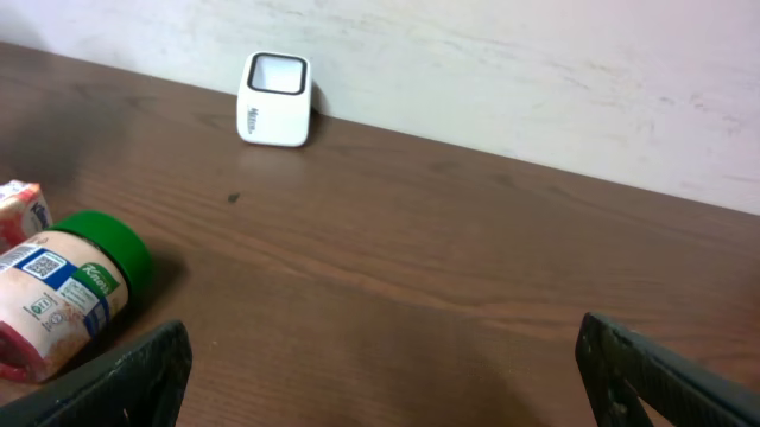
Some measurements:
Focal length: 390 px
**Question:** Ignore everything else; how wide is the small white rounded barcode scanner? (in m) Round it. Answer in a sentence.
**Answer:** Measured across, the small white rounded barcode scanner comes to 0.09 m.

